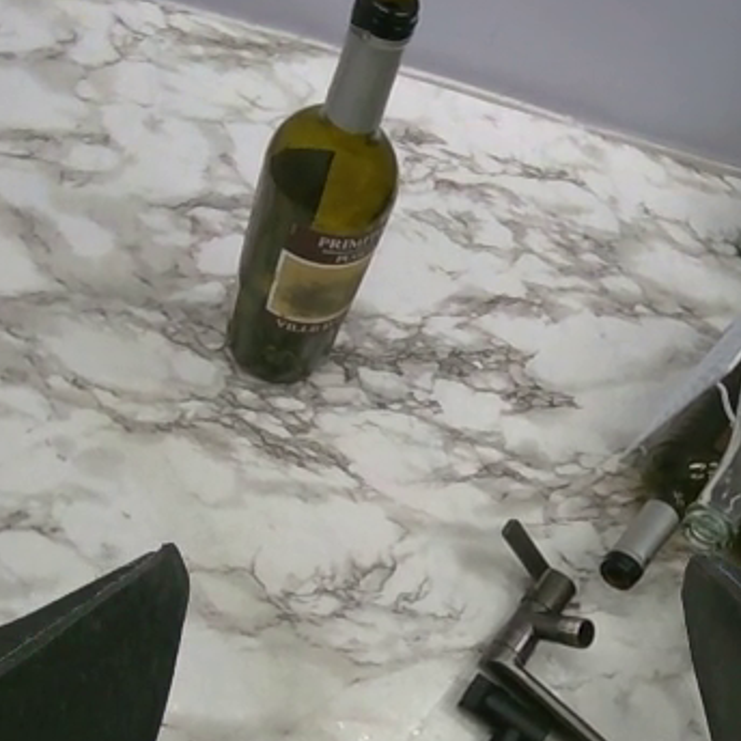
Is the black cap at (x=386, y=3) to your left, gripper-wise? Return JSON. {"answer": true}
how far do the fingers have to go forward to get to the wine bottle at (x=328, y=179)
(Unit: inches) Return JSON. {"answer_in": 12.5}
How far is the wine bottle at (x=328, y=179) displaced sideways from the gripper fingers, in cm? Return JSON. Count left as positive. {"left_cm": 6.8}
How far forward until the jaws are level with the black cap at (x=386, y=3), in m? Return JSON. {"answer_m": 0.308}
